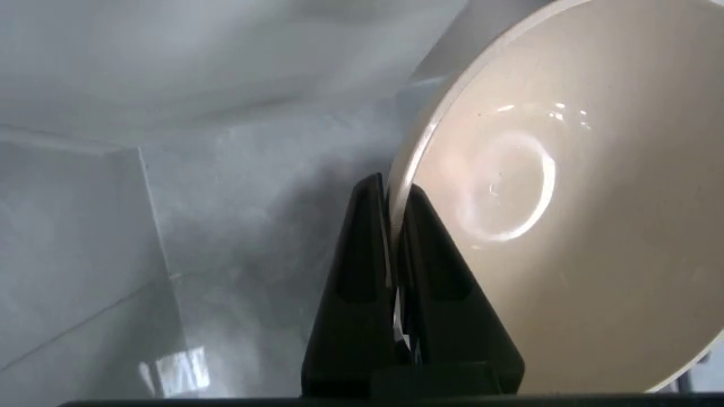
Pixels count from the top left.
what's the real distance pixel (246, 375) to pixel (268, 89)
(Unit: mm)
552 millimetres

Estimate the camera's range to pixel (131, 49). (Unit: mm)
207 millimetres

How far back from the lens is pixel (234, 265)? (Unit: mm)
659 millimetres

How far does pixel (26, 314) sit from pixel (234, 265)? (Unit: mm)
308 millimetres

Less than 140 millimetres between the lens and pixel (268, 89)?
No

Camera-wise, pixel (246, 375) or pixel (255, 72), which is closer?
Pixel (255, 72)

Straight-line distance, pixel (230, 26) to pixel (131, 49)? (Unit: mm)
58 millimetres

